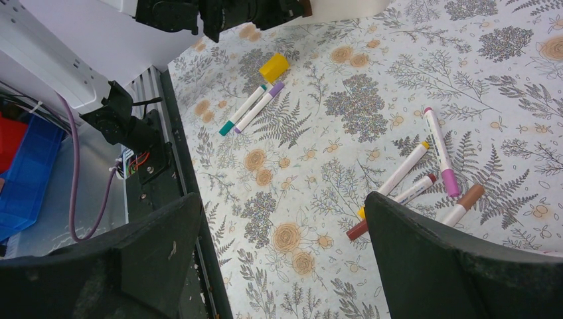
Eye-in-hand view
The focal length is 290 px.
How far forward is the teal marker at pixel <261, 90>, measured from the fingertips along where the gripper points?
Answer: 36.8 cm
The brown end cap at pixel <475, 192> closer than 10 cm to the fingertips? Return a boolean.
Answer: False
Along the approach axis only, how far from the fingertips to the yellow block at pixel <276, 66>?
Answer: 39.2 cm
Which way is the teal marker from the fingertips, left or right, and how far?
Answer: 4.3 cm to the left
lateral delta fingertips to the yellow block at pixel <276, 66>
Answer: 1.4 cm to the left
